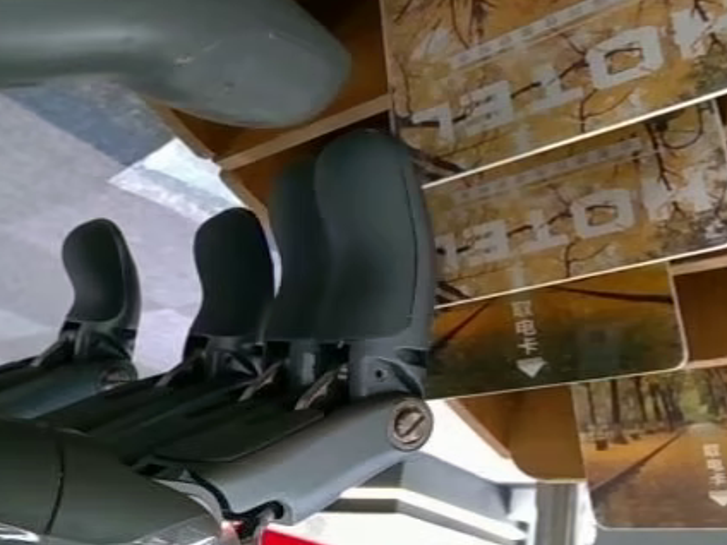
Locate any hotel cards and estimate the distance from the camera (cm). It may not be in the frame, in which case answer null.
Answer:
<582, 9>, 13.3 cm
